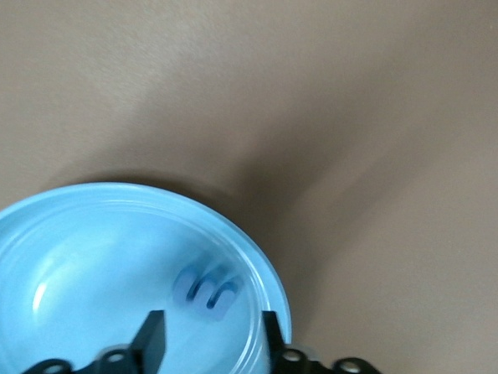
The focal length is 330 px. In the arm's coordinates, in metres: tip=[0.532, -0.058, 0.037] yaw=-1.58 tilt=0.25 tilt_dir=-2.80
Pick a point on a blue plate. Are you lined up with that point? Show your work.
Blue plate: pixel (65, 272)
Going straight down, the gripper lands at: (210, 290)
Offset right in the picture ≈ -0.085 m
Offset up in the picture ≈ 0.015 m
Picture right, in the arm's axes = (cos(yaw), sin(yaw)) = (cos(-1.58), sin(-1.58)) = (-0.009, -1.000)
Picture up, in the arm's axes = (-sin(yaw), cos(yaw)) = (1.000, -0.009)
Move = offset right × picture right + offset up × picture up = -0.085 × (-0.009, -1.000) + 0.015 × (1.000, -0.009) = (0.016, 0.085) m
Goal = tip + move = (0.532, -0.058) + (0.016, 0.085) = (0.548, 0.027) m
Length of the move = √(0.016² + 0.085²) = 0.086 m
Lined up (within 0.02 m)? 0.086 ≥ 0.02, so no
